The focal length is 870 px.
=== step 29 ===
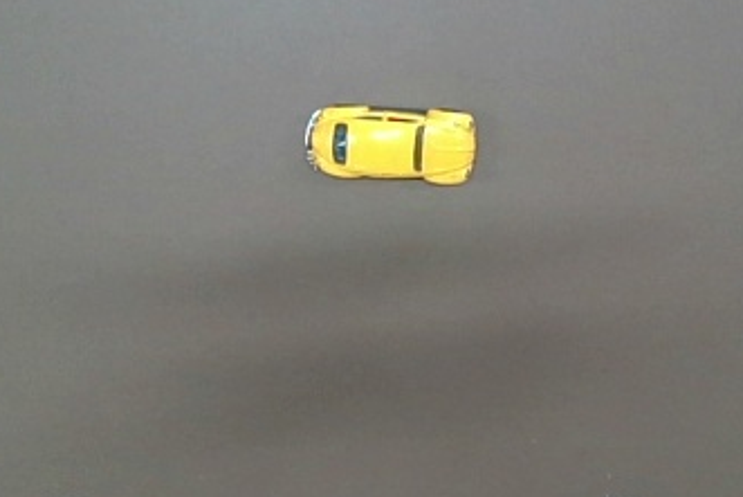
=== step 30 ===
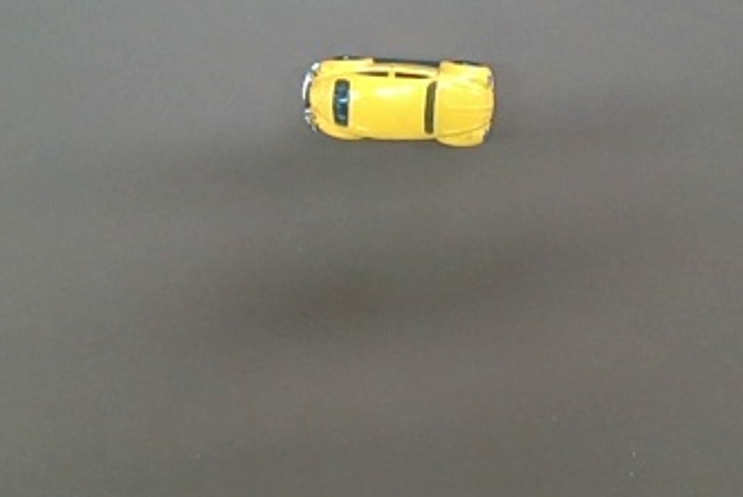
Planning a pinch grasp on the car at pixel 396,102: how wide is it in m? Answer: Best guess: 0.045 meters.
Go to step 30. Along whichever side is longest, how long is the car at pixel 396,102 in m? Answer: 0.110 meters or so.
